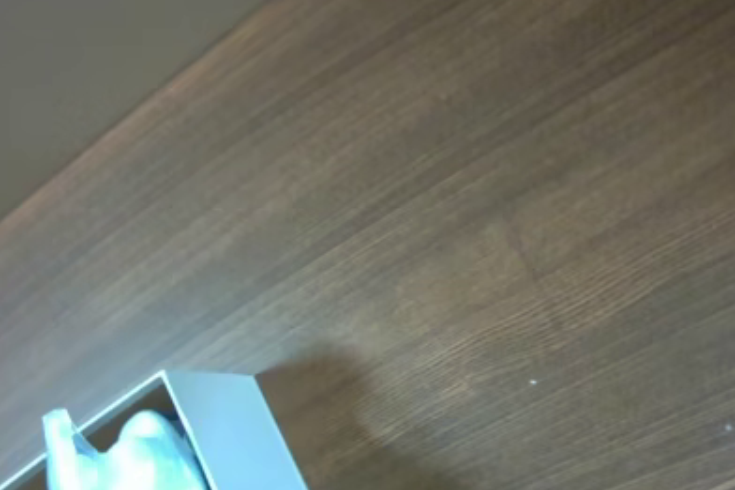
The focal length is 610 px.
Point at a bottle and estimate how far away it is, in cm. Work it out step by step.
Position in the image: (143, 475)
Edges: (48, 468), (200, 471)
Size in the image = sqrt((200 - 48)^2 + (471 - 468)^2) = 152 px
Real size ≈ 8.4 cm
Depth = focal length * real size / size in the image = 610 * 8.4 / 152 = 33.7 cm
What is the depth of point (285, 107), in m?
0.510
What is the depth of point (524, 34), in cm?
45.0
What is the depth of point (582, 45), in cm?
43.4
